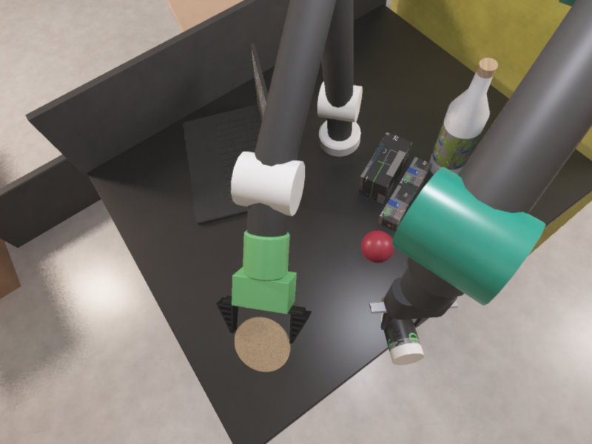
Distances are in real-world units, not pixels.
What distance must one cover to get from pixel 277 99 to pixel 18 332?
158.2 cm

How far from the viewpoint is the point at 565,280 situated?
146.2 centimetres

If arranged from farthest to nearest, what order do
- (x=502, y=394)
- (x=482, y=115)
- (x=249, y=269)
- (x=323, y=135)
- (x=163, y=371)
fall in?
(x=163, y=371) > (x=502, y=394) > (x=323, y=135) > (x=482, y=115) > (x=249, y=269)

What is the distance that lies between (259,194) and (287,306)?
0.538 ft

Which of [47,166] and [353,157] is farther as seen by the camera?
[47,166]

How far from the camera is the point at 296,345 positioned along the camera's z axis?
2.621ft

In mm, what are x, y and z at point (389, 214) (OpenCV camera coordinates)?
(200, -15, 865)

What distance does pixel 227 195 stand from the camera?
95.2 centimetres

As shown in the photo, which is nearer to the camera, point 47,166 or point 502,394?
point 502,394

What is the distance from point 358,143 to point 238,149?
0.967 ft

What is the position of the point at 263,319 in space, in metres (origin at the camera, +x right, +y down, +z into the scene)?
(-0.048, 0.146, 0.611)

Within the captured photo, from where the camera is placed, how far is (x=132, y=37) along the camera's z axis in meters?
2.265

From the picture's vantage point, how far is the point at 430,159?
0.942 meters

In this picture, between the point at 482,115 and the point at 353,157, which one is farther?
the point at 353,157

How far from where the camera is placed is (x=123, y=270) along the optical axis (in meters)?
1.638

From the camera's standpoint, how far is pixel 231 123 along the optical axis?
1046 mm

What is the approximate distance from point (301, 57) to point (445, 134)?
1.405 ft

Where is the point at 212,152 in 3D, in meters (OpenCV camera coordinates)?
(-0.209, -0.172, 1.012)

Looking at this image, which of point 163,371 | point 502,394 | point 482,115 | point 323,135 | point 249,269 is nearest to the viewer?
point 249,269

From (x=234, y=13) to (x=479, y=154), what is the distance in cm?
74.5

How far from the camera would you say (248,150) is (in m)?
1.003

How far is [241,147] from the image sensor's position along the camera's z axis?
3.311ft

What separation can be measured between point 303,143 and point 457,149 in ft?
1.194
